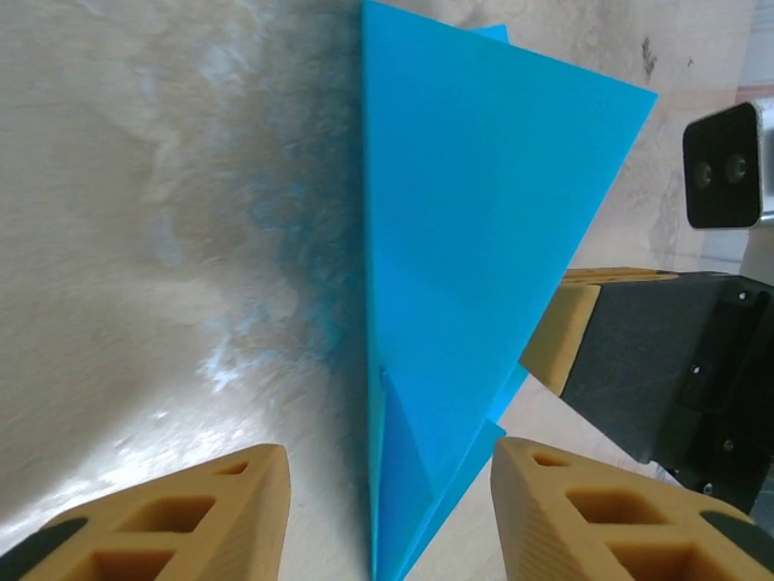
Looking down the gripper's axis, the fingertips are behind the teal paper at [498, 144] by 0.038 m.
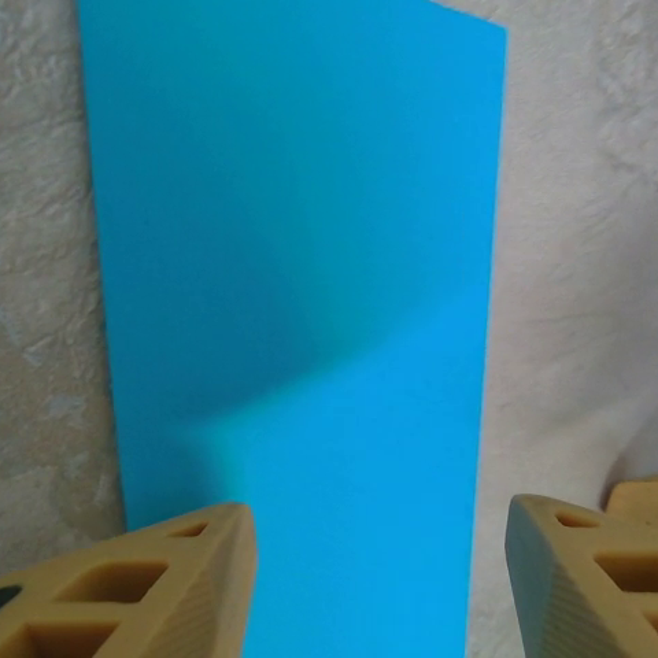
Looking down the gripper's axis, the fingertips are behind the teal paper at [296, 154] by 0.037 m.
